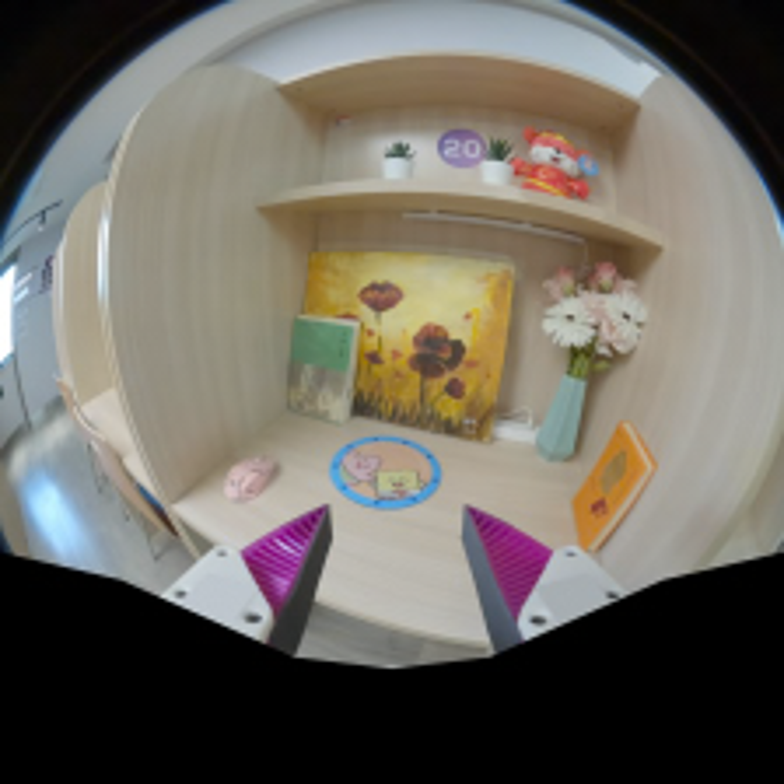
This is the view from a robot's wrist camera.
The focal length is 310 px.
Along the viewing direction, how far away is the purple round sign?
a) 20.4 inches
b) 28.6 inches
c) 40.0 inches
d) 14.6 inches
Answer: a
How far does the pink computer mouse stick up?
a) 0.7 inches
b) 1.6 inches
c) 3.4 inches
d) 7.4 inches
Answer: b
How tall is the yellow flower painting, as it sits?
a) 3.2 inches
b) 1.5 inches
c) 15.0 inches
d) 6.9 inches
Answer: c
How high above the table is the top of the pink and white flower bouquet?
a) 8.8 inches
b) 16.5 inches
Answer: b
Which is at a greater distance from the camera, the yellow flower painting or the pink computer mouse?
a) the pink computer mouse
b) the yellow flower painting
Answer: b
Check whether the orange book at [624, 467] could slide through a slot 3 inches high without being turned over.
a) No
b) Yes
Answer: a
